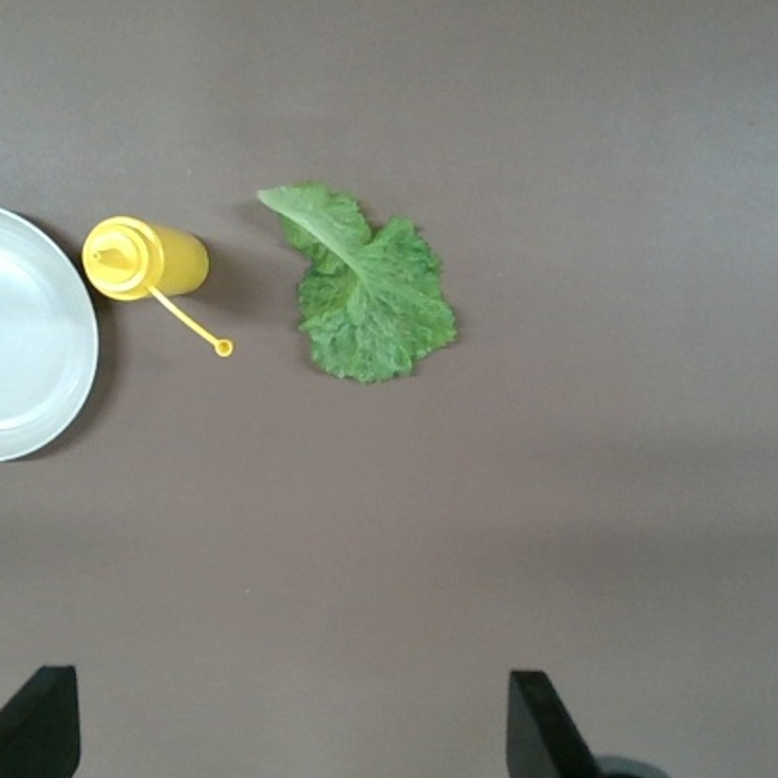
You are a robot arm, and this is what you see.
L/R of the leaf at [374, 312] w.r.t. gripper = Right
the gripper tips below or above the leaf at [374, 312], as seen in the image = Below
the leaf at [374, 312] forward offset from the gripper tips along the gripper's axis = 39.5 centimeters
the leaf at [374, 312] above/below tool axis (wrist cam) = Up 9.5 centimeters
